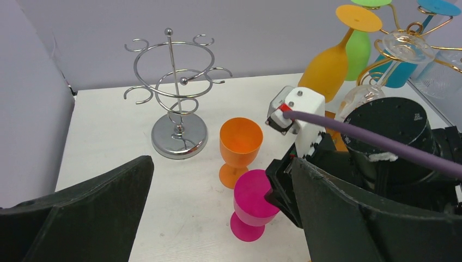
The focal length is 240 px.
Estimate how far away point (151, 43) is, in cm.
63.8
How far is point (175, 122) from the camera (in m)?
0.60
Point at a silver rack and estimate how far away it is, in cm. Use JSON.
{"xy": [178, 133], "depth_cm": 61.2}
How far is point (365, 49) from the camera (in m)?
0.50
